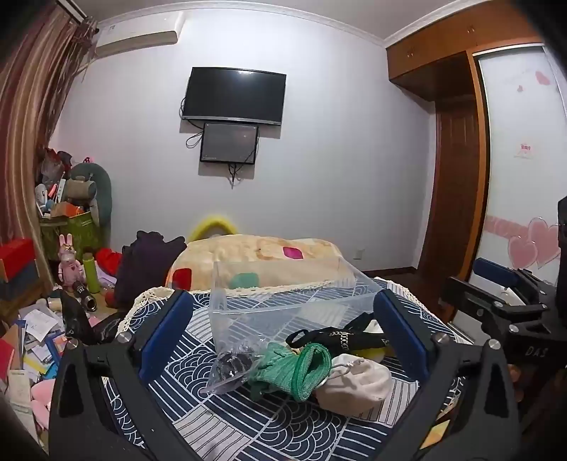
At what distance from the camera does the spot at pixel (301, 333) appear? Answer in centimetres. 26.6
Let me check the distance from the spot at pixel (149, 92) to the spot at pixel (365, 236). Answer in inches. 89.1
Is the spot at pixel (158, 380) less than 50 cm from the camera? yes
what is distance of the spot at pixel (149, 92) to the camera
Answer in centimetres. 120.1
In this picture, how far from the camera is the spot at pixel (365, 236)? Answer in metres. 1.968
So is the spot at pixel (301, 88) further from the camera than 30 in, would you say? yes
